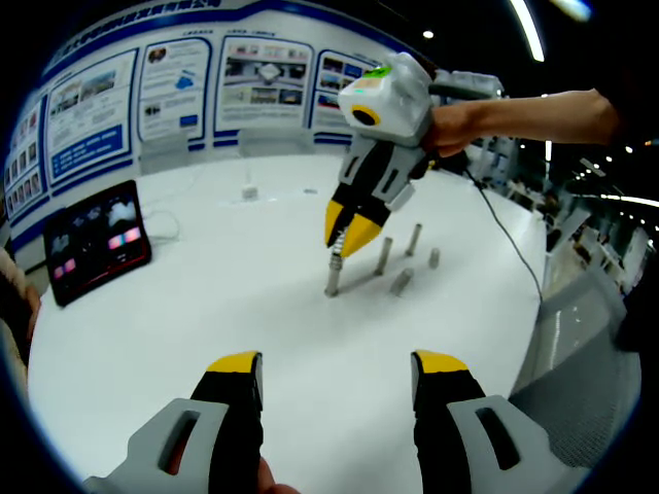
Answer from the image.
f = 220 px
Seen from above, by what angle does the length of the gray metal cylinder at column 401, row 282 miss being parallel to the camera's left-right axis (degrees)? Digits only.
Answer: 51
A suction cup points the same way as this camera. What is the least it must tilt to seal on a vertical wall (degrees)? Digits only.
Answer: 32
